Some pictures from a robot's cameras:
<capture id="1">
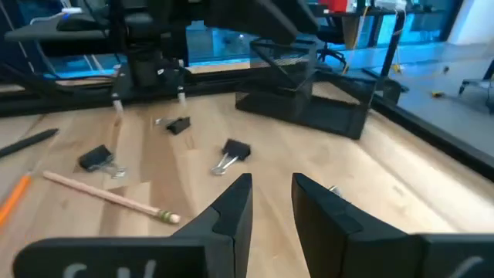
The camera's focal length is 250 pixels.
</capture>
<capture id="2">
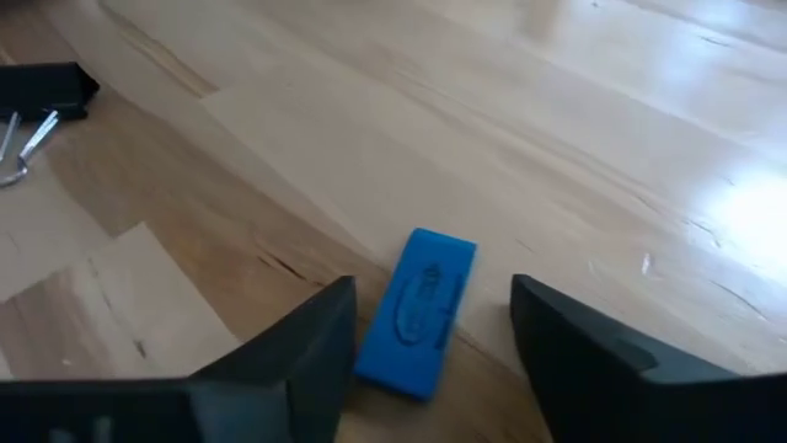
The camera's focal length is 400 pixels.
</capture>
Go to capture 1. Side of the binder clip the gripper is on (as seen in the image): right
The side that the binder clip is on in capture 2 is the left.
